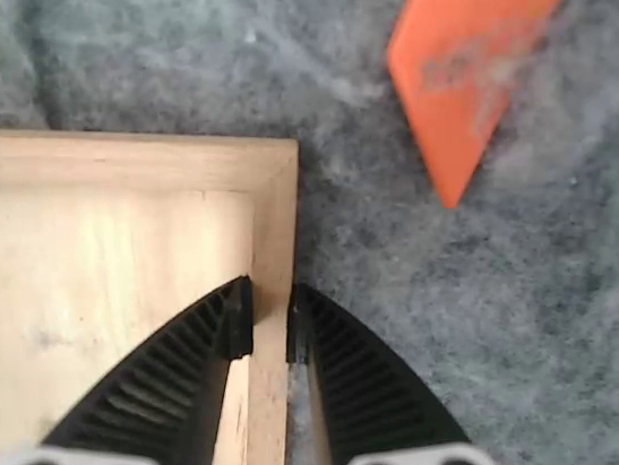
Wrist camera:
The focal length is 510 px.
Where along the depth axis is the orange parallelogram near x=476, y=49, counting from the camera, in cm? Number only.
9.8

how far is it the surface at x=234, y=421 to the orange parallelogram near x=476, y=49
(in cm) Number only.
10.6

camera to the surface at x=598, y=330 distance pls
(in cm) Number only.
12.7

